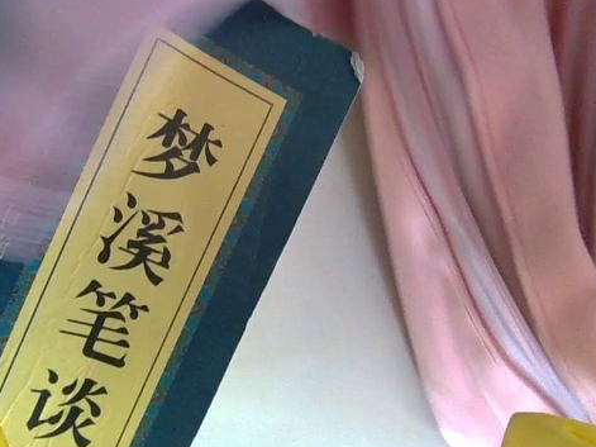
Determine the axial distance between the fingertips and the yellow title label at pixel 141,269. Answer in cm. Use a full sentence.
To be level with the yellow title label at pixel 141,269, the gripper must still advance 1.8 centimetres.
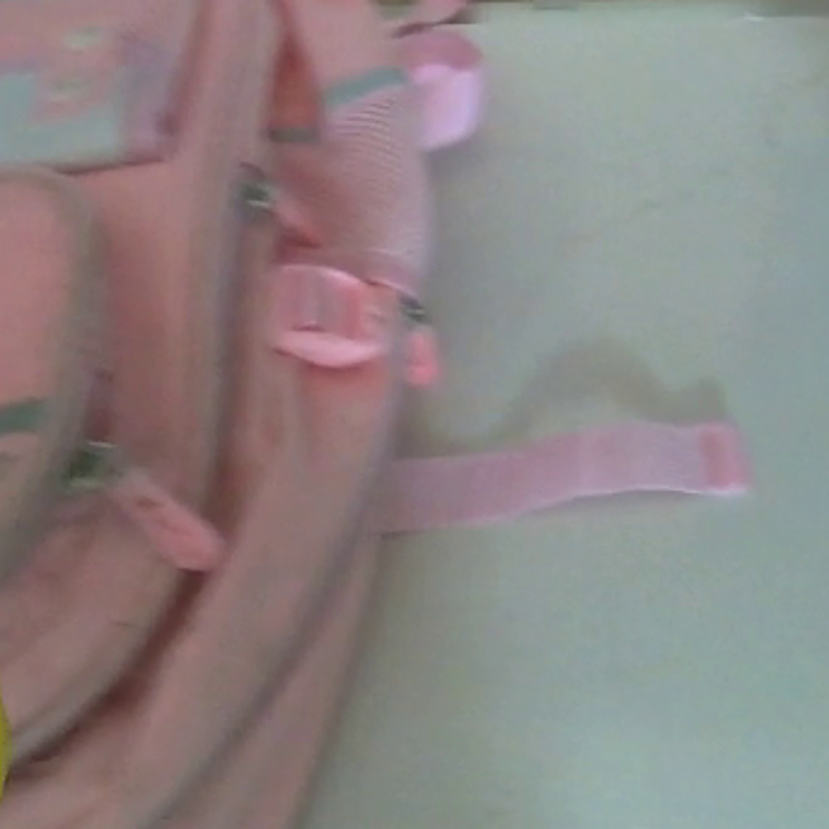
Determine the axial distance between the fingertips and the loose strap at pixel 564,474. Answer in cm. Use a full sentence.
To be level with the loose strap at pixel 564,474, the gripper must still advance 20.5 centimetres.
